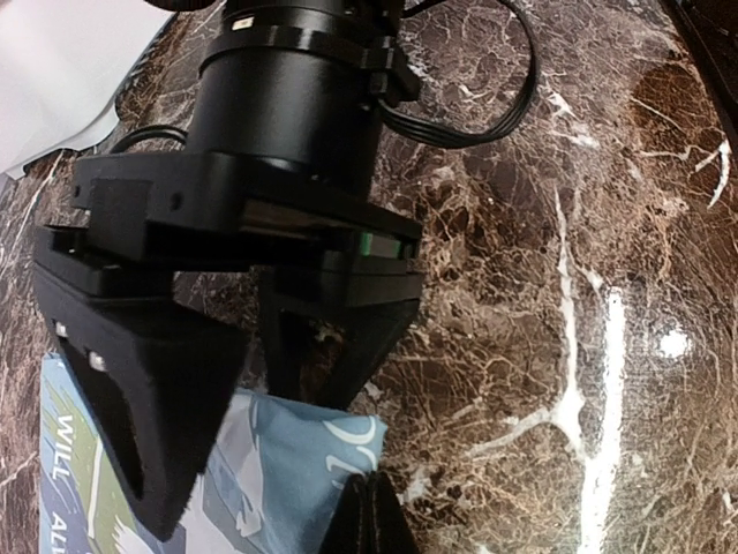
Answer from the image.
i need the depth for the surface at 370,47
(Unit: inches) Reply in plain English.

The surface at 370,47 sits 3.6 in from the camera.

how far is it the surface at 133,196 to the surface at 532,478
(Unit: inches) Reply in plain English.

Straight-line distance, the surface at 133,196 to the surface at 532,478: 6.2 in.

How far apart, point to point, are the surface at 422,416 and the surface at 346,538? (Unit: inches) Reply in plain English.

The estimated distance from the surface at 346,538 to the surface at 422,416 is 3.6 in.

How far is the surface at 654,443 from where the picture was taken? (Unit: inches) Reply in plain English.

The surface at 654,443 lies at roughly 4.7 in from the camera.

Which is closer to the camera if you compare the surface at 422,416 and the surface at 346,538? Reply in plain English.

Out of the surface at 422,416 and the surface at 346,538, closest to the camera is the surface at 346,538.

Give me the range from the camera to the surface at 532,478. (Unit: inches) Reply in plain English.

From the viewpoint of this photo, the surface at 532,478 is 5.1 in away.

